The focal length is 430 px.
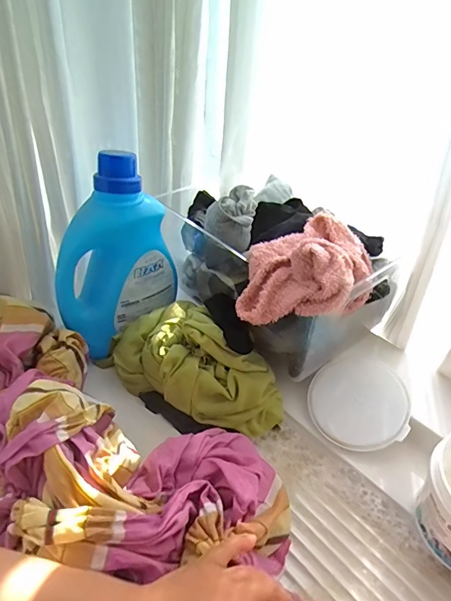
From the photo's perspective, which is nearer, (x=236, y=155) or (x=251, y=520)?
(x=251, y=520)

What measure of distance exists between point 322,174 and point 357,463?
0.53m

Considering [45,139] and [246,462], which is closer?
[246,462]

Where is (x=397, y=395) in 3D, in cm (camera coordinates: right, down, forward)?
(22.0, 12.1, 55.5)

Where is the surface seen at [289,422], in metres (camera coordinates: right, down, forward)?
(0.086, 0.163, 0.581)

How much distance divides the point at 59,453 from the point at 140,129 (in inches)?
19.06

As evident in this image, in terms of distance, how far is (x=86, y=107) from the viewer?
0.59 meters

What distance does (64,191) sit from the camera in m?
0.64

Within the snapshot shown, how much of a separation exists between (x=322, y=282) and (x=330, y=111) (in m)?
0.44

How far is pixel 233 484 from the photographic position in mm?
423

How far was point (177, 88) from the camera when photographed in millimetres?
659

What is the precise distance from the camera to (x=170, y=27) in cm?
59.7

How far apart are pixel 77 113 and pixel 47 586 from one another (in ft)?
1.73

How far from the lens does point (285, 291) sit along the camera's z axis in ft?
1.58

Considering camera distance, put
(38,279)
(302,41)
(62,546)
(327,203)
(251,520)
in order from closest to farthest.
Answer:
(62,546), (251,520), (302,41), (38,279), (327,203)

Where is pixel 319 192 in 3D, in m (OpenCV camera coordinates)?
(0.185, -0.211, 0.849)

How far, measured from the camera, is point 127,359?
0.59 meters

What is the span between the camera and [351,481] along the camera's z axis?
1.719 ft

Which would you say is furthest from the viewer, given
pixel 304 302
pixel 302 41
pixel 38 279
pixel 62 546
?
pixel 38 279

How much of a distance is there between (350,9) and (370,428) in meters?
0.61

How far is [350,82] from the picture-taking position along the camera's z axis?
733 mm

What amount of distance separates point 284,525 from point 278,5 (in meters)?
0.66

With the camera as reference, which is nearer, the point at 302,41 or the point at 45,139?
the point at 45,139
